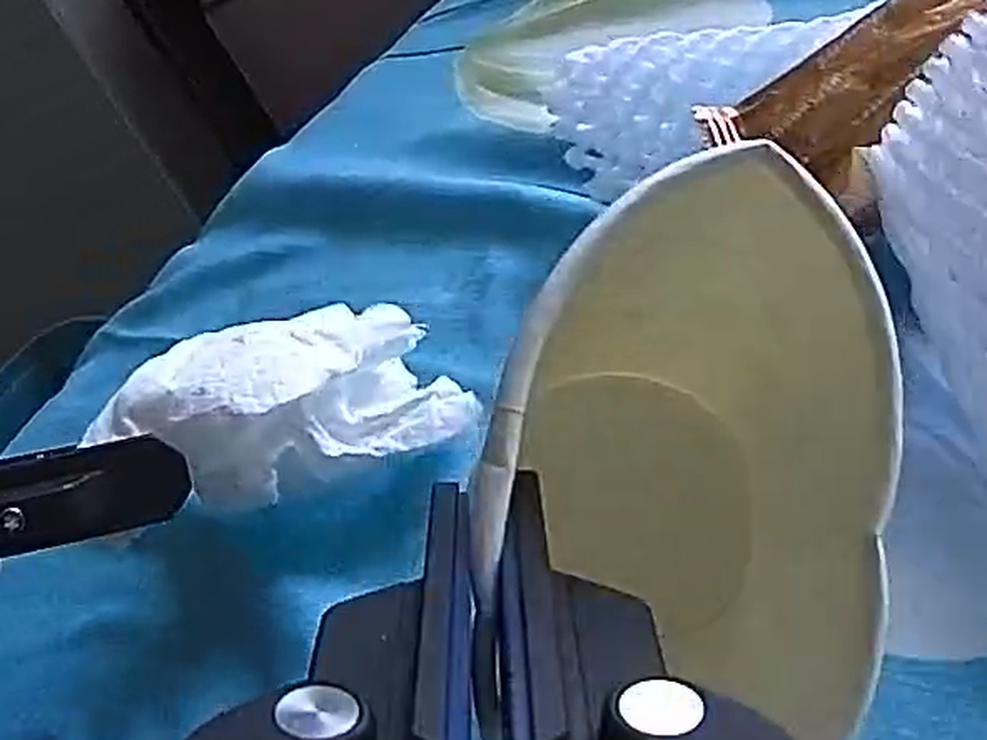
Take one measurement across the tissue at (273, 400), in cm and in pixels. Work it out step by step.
Real size: about 4.0 cm
Opposite edges: (252, 323), (301, 497)
Size in pixels = sqrt((301 - 252)^2 + (497 - 323)^2) = 181 px
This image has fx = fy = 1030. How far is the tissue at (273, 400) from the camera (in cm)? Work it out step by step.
Distance = focal length * real size / size in pixels = 1030 * 4.0 / 181 = 22.8 cm
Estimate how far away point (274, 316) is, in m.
0.347
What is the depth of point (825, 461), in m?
0.140
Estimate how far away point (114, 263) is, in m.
0.941
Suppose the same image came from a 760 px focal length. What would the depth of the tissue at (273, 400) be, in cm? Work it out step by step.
Distance = focal length * real size / size in pixels = 760 * 4.0 / 181 = 16.8 cm
